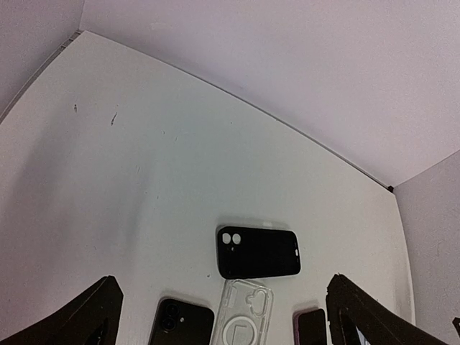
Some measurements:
Which side of the purple-edged phone located at (312, 328), right or left in the camera view, faces away from the black phone located at (180, 325)?
[A] left [B] right
-> B
A tray lid slides in from the camera's right side. Which is hidden first: the black phone located at (180, 325) or the purple-edged phone located at (312, 328)?
[A] the black phone [B] the purple-edged phone
-> B
